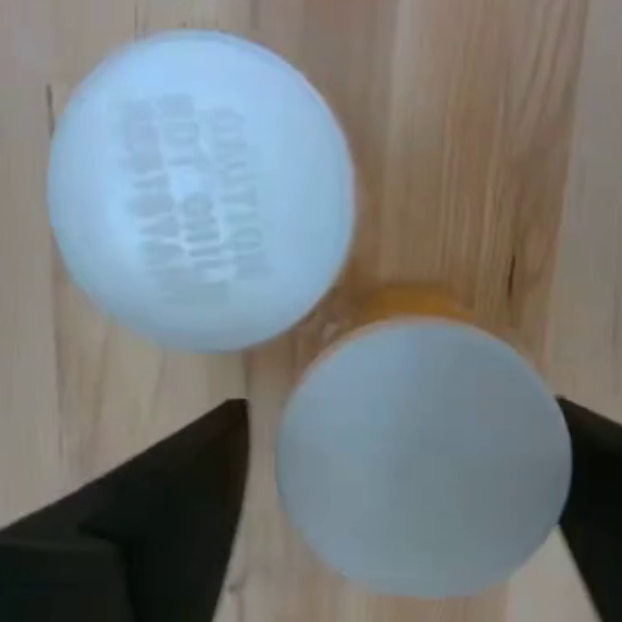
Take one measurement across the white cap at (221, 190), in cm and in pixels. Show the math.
Physical size ≈ 4.3 cm
Edges: (48, 190), (353, 190)
Size in pixels = 353 - 48 = 305 px
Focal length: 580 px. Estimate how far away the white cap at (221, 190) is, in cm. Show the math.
Distance = focal length × physical size / size in pixels = 580 × 4.3 / 305 = 8.2 cm
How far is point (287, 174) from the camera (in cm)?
7.8
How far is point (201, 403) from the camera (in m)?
0.158
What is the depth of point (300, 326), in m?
0.151
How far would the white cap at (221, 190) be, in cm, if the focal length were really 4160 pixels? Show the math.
Distance = focal length × physical size / size in pixels = 4160 × 4.3 / 305 = 58.6 cm
